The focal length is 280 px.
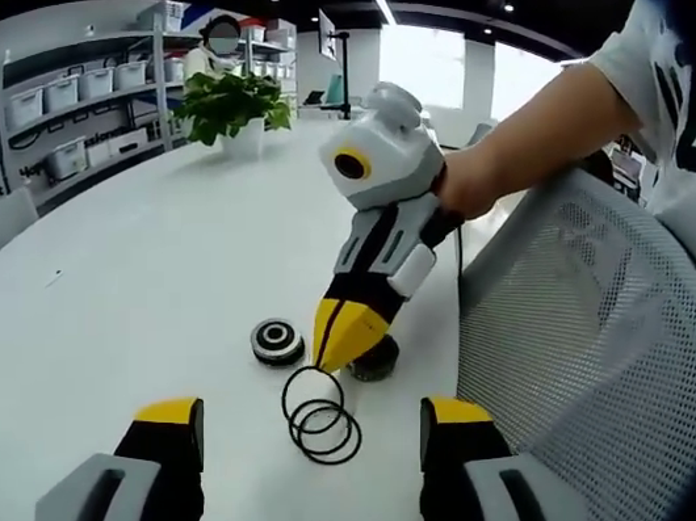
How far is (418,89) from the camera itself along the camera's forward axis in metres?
4.29

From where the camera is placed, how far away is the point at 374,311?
0.16 meters

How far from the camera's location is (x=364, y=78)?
437.6 cm

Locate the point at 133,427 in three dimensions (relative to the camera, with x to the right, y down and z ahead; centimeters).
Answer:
(-7.3, 5.7, 6.1)

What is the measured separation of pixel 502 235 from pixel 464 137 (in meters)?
5.22

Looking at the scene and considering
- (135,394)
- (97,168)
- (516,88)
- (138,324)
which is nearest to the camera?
(135,394)

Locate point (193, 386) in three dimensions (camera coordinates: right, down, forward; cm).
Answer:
(-12.3, 10.1, 18.3)

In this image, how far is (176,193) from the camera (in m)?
0.54

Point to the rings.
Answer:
(326,431)

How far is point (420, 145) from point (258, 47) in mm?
4242

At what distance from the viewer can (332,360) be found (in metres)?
0.16

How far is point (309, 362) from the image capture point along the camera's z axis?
0.22 m

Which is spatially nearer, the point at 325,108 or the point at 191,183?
the point at 191,183

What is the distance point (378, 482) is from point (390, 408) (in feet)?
0.19

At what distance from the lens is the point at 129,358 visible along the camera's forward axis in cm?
19.0

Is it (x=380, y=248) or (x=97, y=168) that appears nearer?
(x=380, y=248)

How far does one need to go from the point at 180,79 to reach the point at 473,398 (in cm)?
291.9

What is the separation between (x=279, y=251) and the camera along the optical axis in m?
0.35
